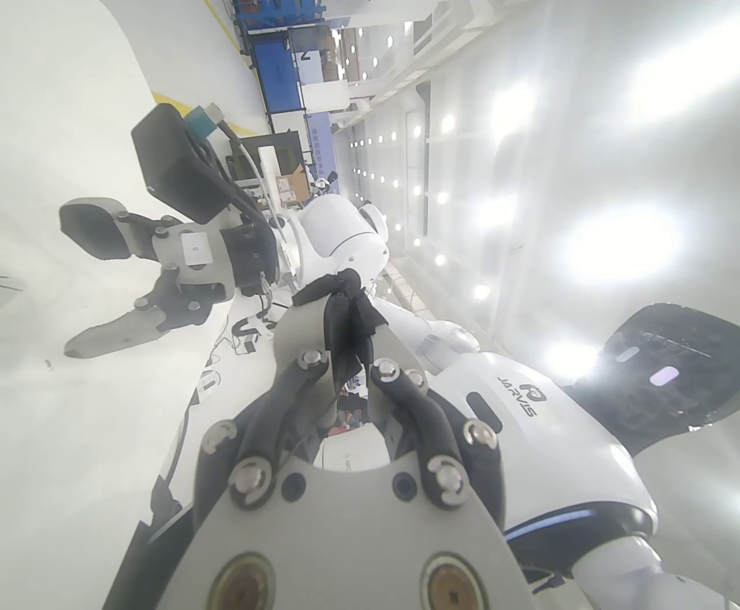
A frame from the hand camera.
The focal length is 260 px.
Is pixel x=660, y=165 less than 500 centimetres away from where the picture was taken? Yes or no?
Yes

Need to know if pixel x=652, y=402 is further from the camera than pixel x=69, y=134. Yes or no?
Yes

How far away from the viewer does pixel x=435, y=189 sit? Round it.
590 centimetres

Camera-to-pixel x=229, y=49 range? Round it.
388 centimetres

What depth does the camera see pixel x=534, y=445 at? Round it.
34 centimetres

